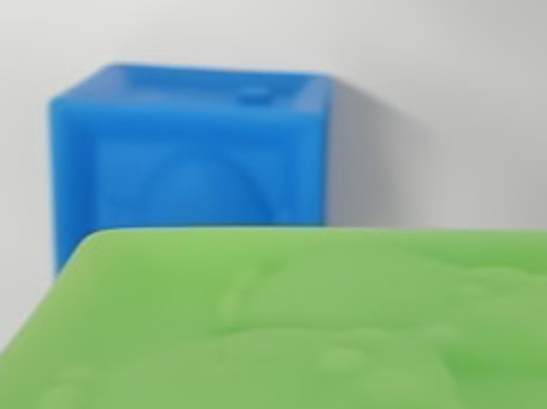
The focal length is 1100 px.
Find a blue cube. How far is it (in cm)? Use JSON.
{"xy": [158, 145], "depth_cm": 22.4}
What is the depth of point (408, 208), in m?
0.278
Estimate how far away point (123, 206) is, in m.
0.227
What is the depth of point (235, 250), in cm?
10.2
